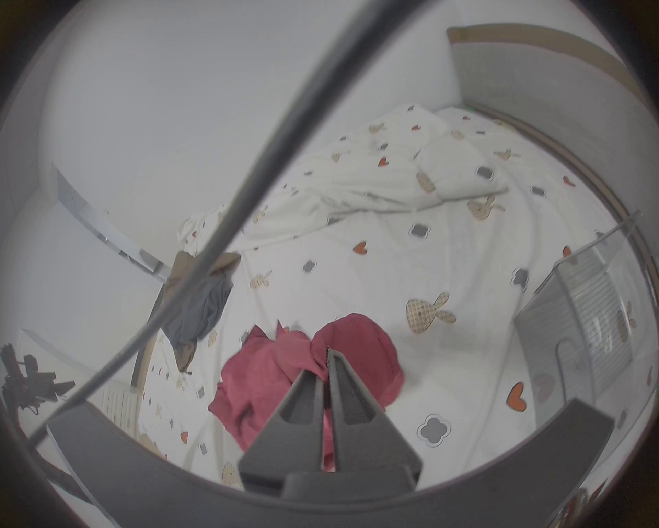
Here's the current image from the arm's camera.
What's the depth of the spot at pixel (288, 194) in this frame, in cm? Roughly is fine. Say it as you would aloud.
fifty-nine centimetres
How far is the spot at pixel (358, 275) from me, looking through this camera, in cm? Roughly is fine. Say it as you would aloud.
thirty-eight centimetres
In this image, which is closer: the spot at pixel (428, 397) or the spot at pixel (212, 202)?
the spot at pixel (428, 397)
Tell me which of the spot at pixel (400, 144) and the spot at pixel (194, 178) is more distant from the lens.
the spot at pixel (194, 178)
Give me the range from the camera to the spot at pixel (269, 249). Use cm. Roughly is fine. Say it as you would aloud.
sixty-one centimetres
